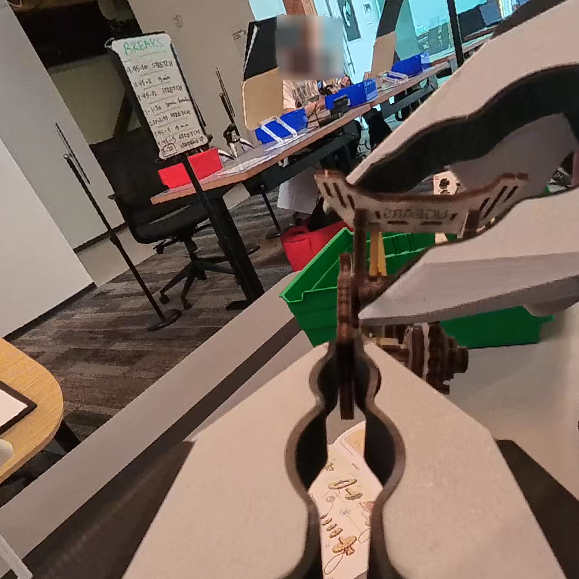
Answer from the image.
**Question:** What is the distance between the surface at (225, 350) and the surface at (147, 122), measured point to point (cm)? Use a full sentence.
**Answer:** In the real scene, the surface at (225, 350) and the surface at (147, 122) are separated by 115.5 centimetres, point to point.

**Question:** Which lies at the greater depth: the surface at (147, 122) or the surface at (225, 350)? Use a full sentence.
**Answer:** Between the surface at (225, 350) and the surface at (147, 122), the one that lies farther from the camera is the surface at (147, 122).

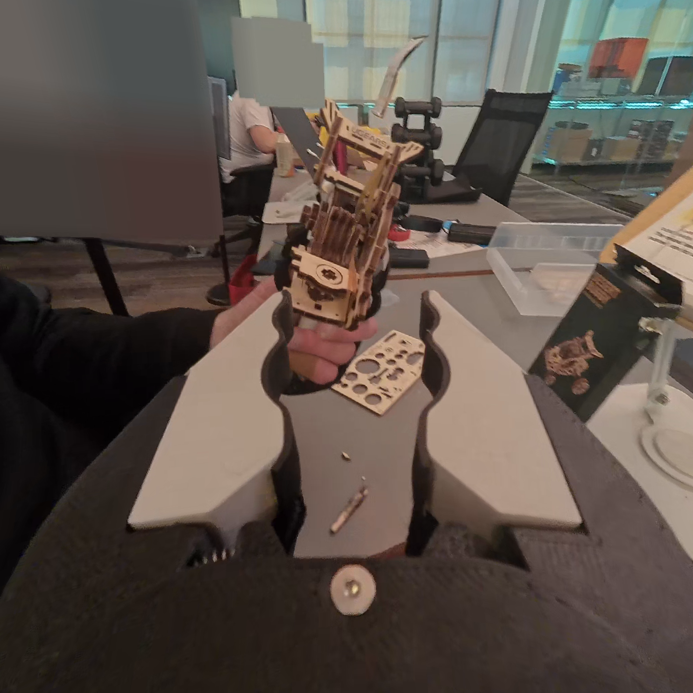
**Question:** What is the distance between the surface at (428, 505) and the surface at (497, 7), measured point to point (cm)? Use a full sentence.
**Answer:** In the real scene, the surface at (428, 505) and the surface at (497, 7) are separated by 588.2 centimetres, point to point.

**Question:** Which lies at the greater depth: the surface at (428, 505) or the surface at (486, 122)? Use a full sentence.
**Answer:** Between the surface at (486, 122) and the surface at (428, 505), the one that lies farther from the camera is the surface at (486, 122).

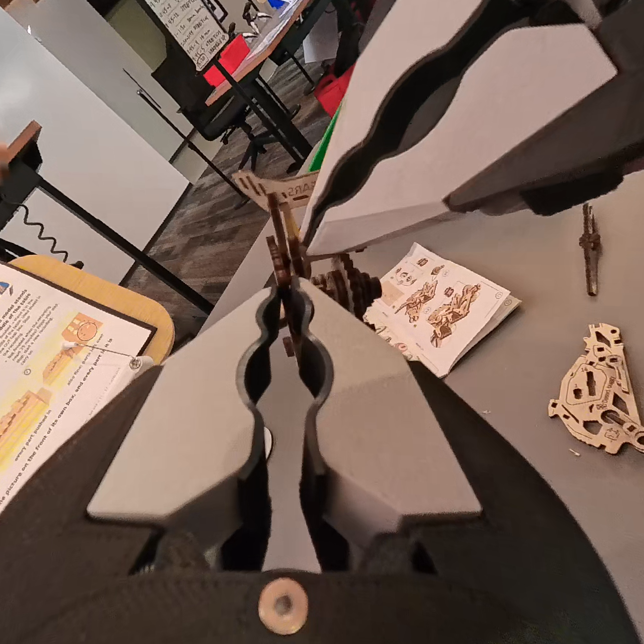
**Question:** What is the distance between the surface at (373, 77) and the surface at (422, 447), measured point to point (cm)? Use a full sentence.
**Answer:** In the real scene, the surface at (373, 77) and the surface at (422, 447) are separated by 10.7 centimetres, point to point.

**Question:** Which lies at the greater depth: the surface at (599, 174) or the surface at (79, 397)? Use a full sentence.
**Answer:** Between the surface at (79, 397) and the surface at (599, 174), the one that lies farther from the camera is the surface at (79, 397).

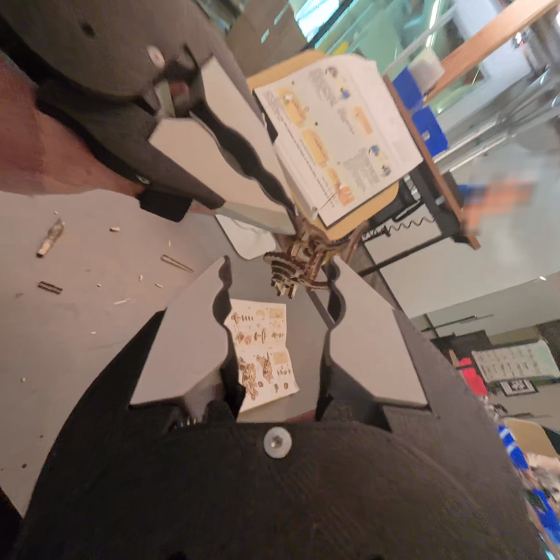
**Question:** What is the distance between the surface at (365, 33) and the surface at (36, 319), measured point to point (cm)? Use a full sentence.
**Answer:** In the real scene, the surface at (365, 33) and the surface at (36, 319) are separated by 529.8 centimetres, point to point.

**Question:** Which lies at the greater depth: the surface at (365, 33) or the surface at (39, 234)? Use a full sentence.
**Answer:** Between the surface at (39, 234) and the surface at (365, 33), the one that lies farther from the camera is the surface at (365, 33).

